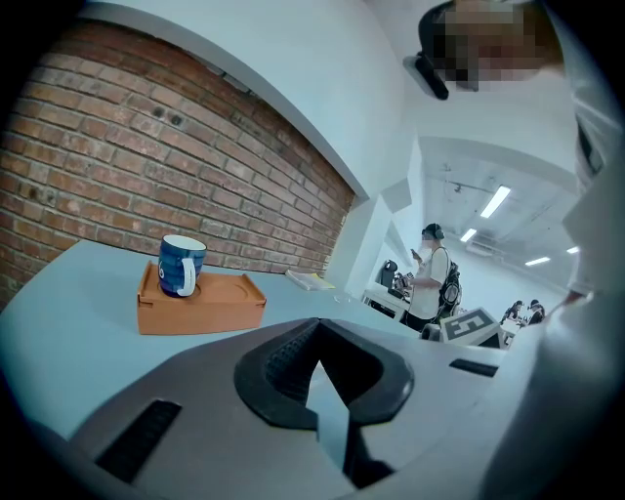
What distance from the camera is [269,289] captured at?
1.736 ft

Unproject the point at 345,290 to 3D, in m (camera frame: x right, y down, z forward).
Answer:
(0.212, 0.288, 0.981)

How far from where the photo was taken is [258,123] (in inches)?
17.65

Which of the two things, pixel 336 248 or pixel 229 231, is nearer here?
pixel 229 231

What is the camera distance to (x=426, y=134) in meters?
0.836

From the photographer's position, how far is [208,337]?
0.212m

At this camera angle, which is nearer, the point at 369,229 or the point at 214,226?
the point at 214,226

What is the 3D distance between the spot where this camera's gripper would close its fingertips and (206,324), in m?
0.243

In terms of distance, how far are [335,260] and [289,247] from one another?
16.08 inches

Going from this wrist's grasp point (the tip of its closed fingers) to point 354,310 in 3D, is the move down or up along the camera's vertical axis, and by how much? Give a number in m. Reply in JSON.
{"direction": "down", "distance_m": 0.234}

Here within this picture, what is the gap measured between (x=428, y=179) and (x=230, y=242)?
3490mm

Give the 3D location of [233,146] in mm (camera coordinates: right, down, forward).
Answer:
(-287, -364, 427)

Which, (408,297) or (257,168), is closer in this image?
(257,168)

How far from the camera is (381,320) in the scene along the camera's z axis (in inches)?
24.15

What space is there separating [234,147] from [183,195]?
0.801 ft

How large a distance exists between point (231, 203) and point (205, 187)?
11.2 centimetres

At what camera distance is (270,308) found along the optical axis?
0.409 metres

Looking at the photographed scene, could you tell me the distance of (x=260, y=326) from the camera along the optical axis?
31.2cm

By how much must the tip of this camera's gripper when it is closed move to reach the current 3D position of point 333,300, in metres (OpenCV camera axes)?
(0.084, 0.194, 0.569)

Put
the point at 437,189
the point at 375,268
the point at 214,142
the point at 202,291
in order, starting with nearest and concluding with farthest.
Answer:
the point at 202,291
the point at 214,142
the point at 375,268
the point at 437,189

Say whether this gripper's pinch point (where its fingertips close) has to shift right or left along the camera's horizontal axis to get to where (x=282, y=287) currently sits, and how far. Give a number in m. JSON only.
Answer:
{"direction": "left", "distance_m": 0.141}

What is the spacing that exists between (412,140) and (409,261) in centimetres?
315.2

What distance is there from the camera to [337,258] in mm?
1044

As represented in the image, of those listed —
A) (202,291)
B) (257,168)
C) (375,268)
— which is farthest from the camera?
(375,268)

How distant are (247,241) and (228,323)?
1.311 feet

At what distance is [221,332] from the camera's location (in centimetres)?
23.9

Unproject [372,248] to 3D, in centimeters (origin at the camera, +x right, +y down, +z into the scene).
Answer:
(44.9, -0.1, 109.2)
